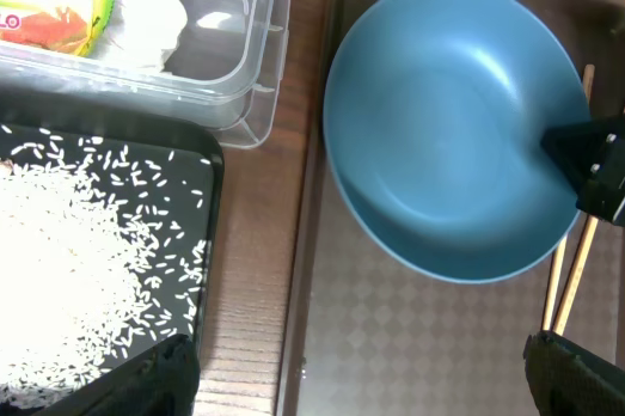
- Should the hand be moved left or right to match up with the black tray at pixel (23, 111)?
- Left
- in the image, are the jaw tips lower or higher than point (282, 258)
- Lower
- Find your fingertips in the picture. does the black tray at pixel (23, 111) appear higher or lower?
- Higher
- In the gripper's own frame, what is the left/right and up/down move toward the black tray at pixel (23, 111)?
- 7.8 inches left, then 1.1 inches up
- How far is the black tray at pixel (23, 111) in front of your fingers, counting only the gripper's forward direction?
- Approx. 6.3 inches
